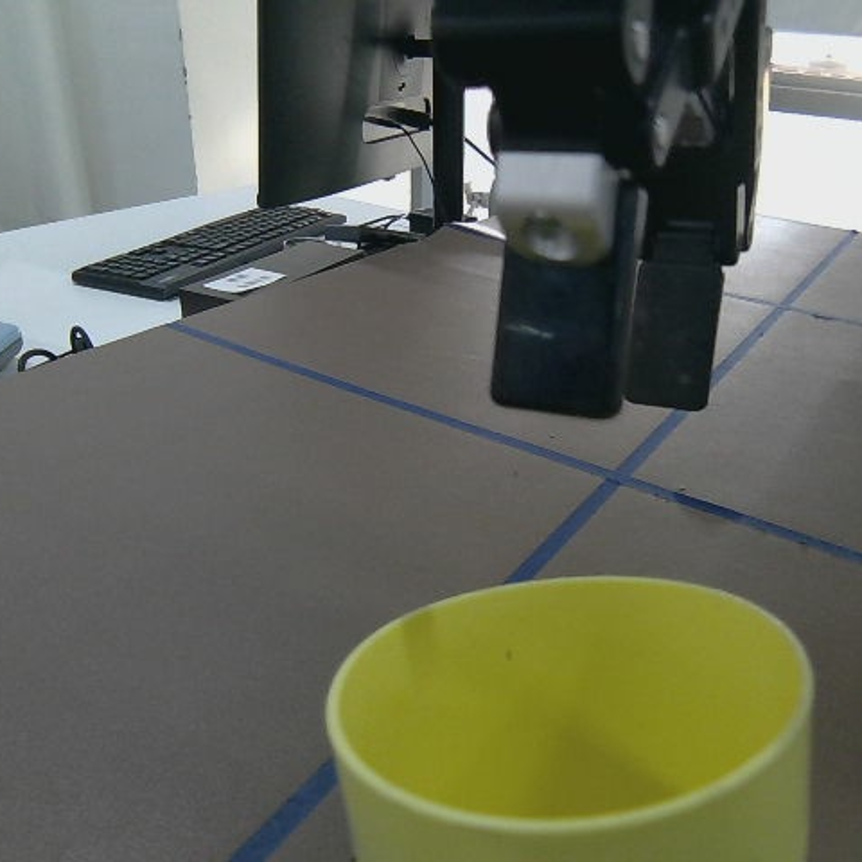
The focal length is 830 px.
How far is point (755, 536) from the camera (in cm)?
46.1
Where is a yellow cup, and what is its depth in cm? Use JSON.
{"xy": [568, 719], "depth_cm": 16.4}
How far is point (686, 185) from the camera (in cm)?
22.5
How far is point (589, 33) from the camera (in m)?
0.130
